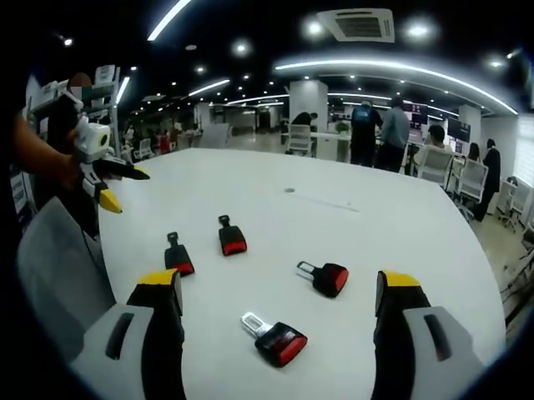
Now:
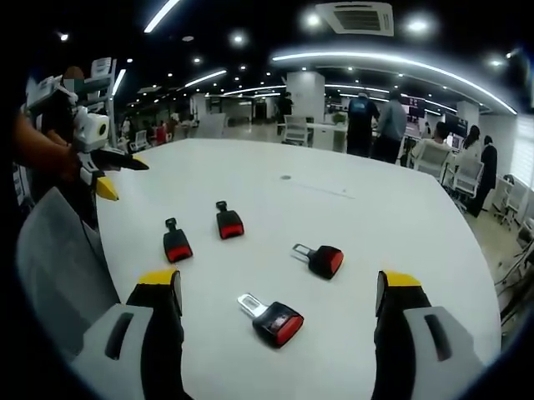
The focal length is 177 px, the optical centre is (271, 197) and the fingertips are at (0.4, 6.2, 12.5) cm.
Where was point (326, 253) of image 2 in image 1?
[331, 271]
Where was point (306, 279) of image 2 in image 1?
[310, 298]
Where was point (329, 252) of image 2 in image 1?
[333, 271]
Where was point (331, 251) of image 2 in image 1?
[336, 269]
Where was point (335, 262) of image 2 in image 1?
[340, 280]
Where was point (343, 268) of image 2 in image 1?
[347, 286]
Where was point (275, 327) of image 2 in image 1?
[278, 348]
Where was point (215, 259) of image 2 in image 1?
[218, 276]
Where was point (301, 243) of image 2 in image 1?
[306, 261]
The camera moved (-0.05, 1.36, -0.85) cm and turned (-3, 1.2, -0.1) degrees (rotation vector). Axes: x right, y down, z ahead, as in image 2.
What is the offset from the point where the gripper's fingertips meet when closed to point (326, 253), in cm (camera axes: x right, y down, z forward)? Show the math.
In image 1: (331, 271)
Lens distortion: small
Corrected for the turn = (331, 271) rotated by (3, -1.2, 0.1) degrees = (326, 260)
Shift in y = 260 − 253 = 7 px, too small to triangulate
Depth ≈ 27.8 cm
Right of the camera ≈ 9.3 cm
Down from the camera ≈ 9.5 cm
Offset = (right, down, depth) − fingertips = (9.3, 9.5, 27.8) − (0.4, 6.2, 12.5) = (8.9, 3.3, 15.3) cm
Between the fingers? no
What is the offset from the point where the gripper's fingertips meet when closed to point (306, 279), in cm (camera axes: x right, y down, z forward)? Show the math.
In image 1: (310, 298)
Lens distortion: too large to triangulate
Depth ≈ 26.8 cm
Right of the camera ≈ 5.8 cm
Down from the camera ≈ 13.7 cm
Offset = (right, down, depth) − fingertips = (5.8, 13.7, 26.8) − (0.4, 6.2, 12.5) = (5.4, 7.5, 14.3) cm
Between the fingers? no
